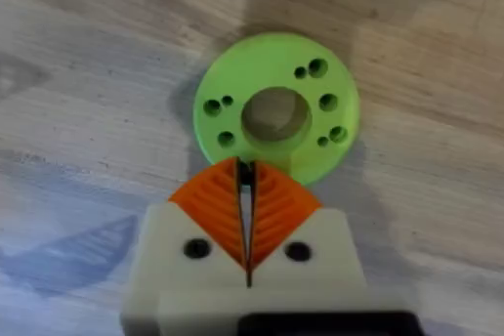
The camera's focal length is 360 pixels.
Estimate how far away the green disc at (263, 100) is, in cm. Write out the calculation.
Real size ≈ 8.6 cm
Endpoints: (199, 85), (358, 123)
Size in the image = √((358 − 199)² + (123 − 85)²) = 163 px
Depth = focal length × real size / size in the image = 360 × 8.6 / 163 = 19.0 cm
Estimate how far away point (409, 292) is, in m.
0.265
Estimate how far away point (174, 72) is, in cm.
20.1
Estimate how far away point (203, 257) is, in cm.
13.8
